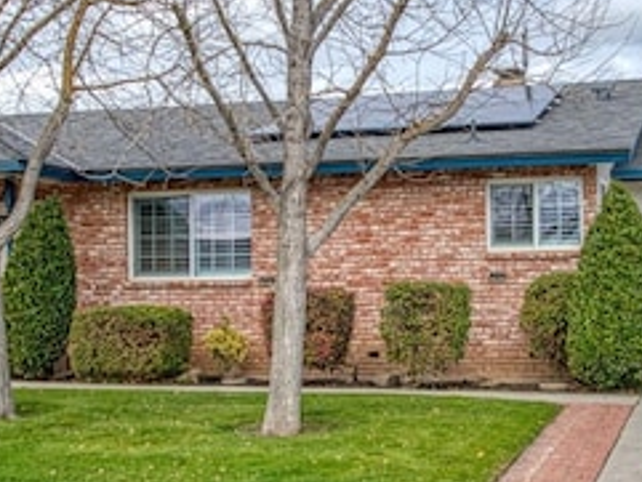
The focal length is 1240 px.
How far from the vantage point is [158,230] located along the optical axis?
55.7 ft

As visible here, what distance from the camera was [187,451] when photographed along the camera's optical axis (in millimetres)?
9805

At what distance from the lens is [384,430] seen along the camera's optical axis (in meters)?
10.6

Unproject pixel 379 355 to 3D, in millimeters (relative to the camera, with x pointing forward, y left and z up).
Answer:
(15719, -738, -1424)

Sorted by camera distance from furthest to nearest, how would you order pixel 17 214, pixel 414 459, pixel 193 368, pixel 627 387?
1. pixel 193 368
2. pixel 627 387
3. pixel 17 214
4. pixel 414 459

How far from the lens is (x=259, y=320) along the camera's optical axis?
53.2 feet

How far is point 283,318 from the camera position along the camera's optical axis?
1036 centimetres

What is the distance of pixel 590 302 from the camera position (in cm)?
1339

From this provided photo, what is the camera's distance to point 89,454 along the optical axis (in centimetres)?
984

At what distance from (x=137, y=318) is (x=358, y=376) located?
9.29ft

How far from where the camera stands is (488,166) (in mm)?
15171

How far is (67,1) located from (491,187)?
6.58 metres

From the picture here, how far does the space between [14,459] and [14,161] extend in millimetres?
6464

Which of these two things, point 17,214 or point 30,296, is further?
point 30,296

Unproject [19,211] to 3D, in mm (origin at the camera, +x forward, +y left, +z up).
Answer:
(11640, 2804, 279)

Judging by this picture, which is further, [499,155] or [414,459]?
[499,155]

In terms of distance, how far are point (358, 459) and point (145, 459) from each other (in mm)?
1638

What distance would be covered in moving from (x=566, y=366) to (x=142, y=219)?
6138 mm

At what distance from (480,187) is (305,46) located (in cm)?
583

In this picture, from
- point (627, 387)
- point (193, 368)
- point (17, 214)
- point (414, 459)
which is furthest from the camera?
point (193, 368)

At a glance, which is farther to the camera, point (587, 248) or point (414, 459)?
point (587, 248)

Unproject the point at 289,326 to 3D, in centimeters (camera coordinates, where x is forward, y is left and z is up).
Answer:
(1039, 26, -70)

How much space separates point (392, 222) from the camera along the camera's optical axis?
15.8 meters
